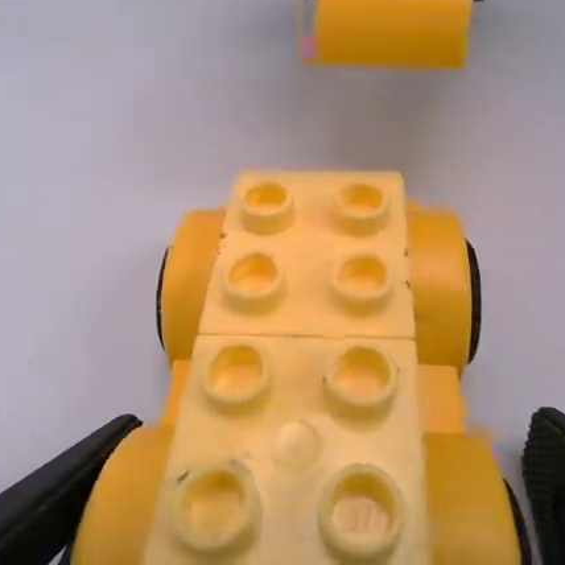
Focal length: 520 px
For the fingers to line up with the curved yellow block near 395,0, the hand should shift 1.2 centimeters to the right.
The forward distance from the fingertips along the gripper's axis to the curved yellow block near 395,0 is 5.0 centimeters.
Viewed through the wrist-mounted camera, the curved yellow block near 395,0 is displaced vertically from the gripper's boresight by 7.3 centimeters up.
